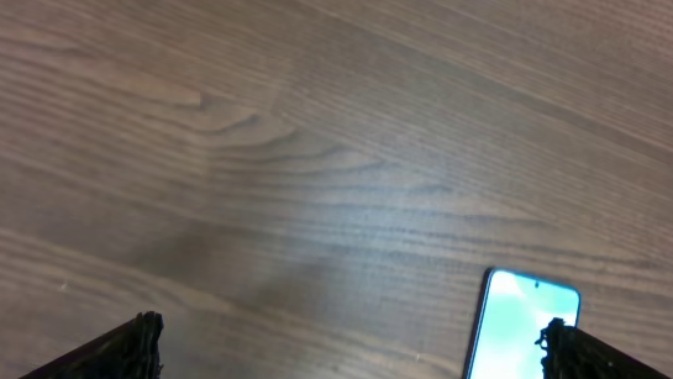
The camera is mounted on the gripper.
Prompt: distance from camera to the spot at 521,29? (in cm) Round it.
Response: Roughly 32 cm.

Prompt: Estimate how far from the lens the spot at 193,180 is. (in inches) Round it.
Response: About 11 in.

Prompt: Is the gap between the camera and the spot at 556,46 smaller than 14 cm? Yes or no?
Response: no

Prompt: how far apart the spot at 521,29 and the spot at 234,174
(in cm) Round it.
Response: roughly 25 cm

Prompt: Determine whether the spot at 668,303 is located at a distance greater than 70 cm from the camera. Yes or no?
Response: no

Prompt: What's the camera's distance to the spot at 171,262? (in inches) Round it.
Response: Approximately 10 in.

